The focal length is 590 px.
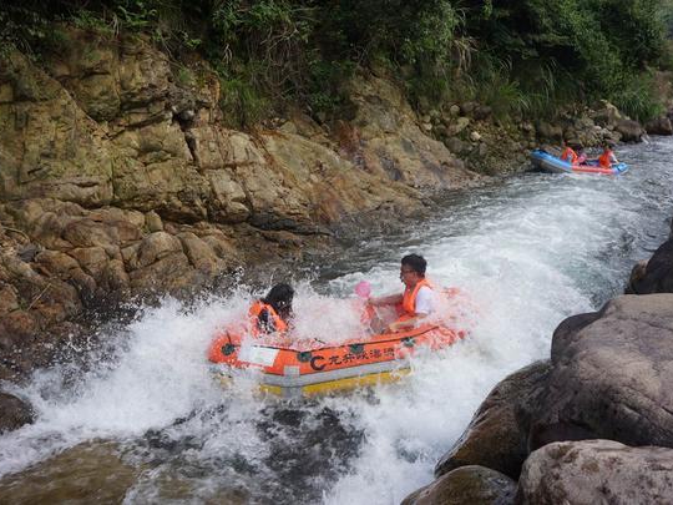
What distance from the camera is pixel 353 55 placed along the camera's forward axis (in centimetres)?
1205

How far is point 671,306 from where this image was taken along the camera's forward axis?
3809mm

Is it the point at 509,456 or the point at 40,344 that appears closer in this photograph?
the point at 509,456

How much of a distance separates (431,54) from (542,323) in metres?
8.44

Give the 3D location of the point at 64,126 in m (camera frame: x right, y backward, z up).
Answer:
(-3.28, -7.24, 1.52)

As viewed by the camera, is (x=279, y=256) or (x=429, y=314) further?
(x=279, y=256)

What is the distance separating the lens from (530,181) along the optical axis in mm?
14060

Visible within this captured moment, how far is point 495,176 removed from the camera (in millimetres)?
14250

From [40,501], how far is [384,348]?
10.2ft

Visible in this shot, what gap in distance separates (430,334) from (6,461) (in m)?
3.85

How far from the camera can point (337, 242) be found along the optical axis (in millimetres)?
9026

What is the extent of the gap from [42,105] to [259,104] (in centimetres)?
358

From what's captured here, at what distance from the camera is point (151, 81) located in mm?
8029

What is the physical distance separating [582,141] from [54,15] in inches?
604

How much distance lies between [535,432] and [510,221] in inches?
317

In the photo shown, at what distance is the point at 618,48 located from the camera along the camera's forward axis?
20.8 metres

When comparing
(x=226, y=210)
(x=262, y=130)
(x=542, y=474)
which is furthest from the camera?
(x=262, y=130)

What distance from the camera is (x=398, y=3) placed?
34.8 ft

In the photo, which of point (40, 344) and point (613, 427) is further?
point (40, 344)

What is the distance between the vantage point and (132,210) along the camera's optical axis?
295 inches

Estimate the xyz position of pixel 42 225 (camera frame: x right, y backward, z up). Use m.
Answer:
(-3.26, -6.68, 0.30)

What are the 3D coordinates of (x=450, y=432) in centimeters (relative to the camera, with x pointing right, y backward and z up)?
(95, -489, -149)

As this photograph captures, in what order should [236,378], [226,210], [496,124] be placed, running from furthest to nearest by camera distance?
1. [496,124]
2. [226,210]
3. [236,378]
